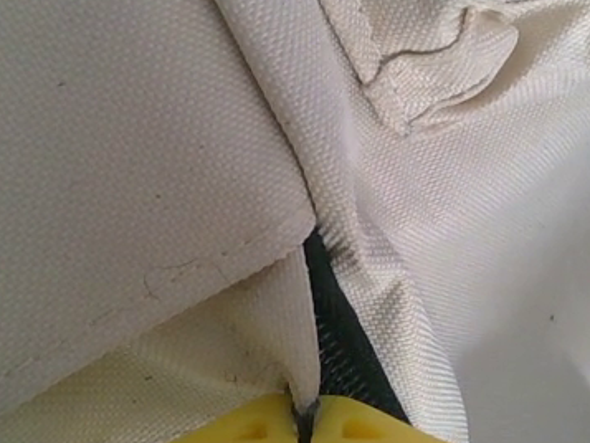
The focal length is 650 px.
The distance of the black zipper tape at x=337, y=331 from the point at x=324, y=204 is about 20 millimetres.
The z-distance from the camera to the point at x=214, y=285 is 95 millimetres.
A straight line from the point at x=157, y=290 to the point at x=166, y=167 would be 17 millimetres long.
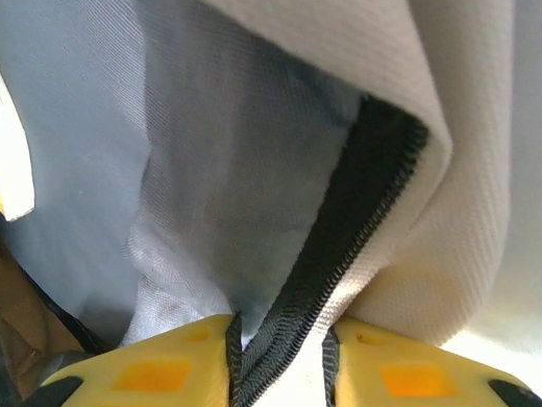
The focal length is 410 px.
The distance of the point at x=510, y=211 from the point at x=352, y=171 is about 26 millimetres.
The z-distance from the camera to the point at x=239, y=145 is 83 millimetres.
A straight line from the point at x=376, y=382 to the point at x=260, y=364 would be 33 millimetres long.
